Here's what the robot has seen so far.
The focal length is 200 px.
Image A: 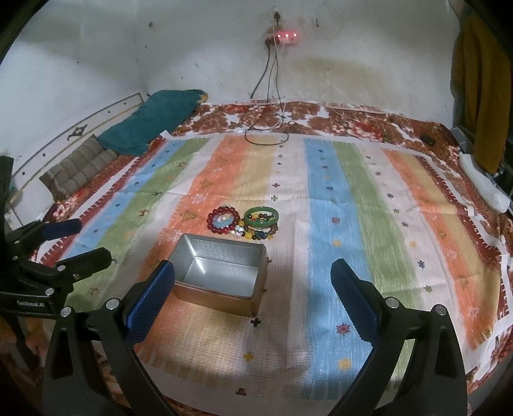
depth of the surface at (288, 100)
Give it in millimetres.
Roughly 965 mm
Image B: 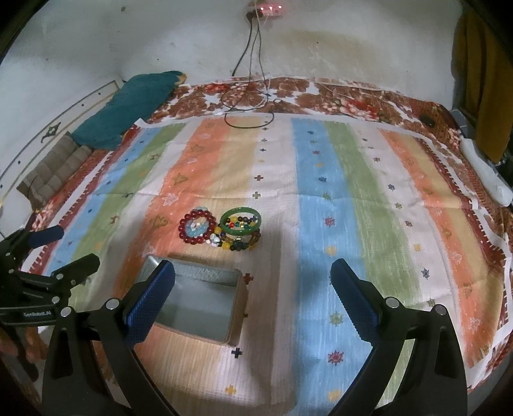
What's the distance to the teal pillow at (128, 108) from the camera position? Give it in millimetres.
Roughly 668 mm
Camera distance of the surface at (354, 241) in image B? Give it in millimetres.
Roughly 312 mm
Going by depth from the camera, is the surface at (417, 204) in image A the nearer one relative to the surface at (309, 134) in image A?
Yes
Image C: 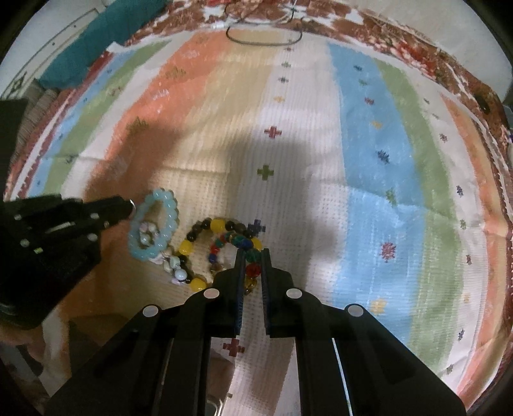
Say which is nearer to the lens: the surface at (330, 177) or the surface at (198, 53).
The surface at (330, 177)
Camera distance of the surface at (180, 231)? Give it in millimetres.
Roughly 181 mm
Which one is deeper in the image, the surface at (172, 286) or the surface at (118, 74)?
The surface at (118, 74)
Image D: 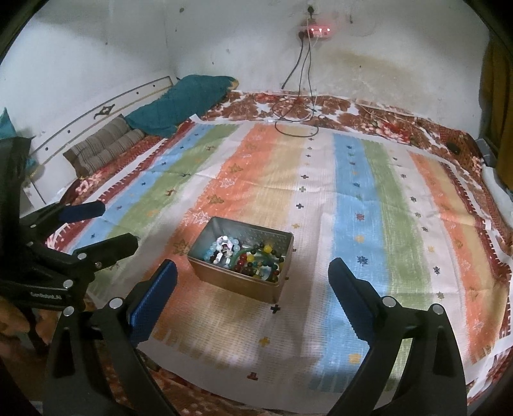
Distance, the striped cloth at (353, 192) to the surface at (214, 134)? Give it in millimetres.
Roughly 560 mm
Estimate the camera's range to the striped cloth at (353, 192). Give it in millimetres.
Roughly 442 mm
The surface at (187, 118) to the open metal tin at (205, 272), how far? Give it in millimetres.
Roughly 797 mm
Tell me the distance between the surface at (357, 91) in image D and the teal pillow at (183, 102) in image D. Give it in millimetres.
Roughly 918 mm
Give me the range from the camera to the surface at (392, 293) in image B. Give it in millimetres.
Roughly 237 mm
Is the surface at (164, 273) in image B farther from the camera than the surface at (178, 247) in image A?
No
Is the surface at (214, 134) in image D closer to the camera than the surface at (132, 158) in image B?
No
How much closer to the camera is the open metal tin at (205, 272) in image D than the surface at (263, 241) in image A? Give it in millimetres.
101 mm
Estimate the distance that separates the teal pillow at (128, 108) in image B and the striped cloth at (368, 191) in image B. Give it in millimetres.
Roughly 968 mm
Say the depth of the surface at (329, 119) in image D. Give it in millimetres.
Roughly 781 mm
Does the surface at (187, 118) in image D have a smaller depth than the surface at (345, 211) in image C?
No
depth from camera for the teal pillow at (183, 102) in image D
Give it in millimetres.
Roughly 836 mm
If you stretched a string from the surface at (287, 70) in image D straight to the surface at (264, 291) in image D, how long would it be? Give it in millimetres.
Roughly 1099 mm
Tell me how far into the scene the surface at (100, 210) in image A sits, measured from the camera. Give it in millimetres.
Roughly 470 mm
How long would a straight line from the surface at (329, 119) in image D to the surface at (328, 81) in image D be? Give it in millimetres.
Roughly 302 mm
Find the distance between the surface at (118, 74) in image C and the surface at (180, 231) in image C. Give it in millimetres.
Roughly 437 mm
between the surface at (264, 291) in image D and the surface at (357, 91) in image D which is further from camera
The surface at (357, 91) in image D
